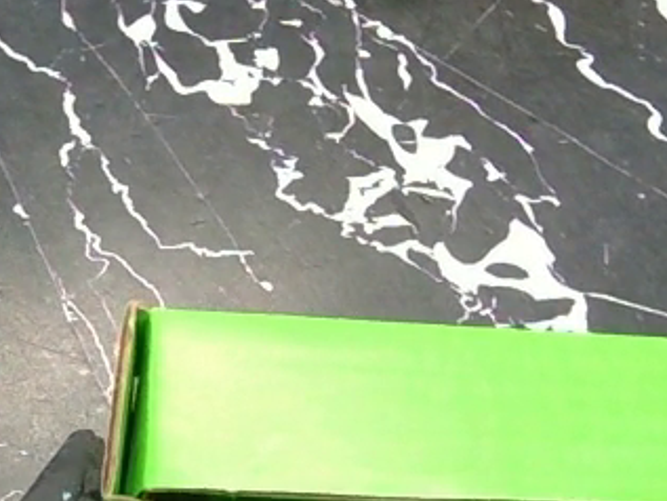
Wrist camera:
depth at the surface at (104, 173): 21.3 centimeters
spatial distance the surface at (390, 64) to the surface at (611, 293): 8.1 centimeters
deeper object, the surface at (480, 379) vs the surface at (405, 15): The surface at (405, 15)
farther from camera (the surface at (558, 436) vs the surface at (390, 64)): The surface at (390, 64)
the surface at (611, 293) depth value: 22.5 centimeters
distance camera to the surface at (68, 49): 23.3 centimeters
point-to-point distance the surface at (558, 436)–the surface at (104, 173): 13.7 centimeters
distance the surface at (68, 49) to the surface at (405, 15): 9.2 centimeters
